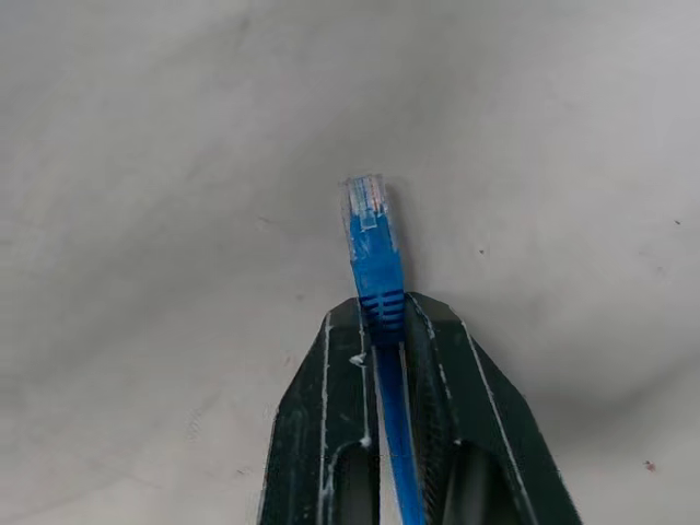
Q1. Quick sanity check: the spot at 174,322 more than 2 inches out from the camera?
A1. Yep.

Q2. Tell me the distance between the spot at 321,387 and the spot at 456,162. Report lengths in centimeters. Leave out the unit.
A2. 7

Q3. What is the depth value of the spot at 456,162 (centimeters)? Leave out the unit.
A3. 11

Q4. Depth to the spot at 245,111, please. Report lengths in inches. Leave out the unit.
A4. 5

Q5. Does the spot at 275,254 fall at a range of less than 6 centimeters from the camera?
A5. Nope.

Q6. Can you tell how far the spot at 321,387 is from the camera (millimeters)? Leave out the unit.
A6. 67

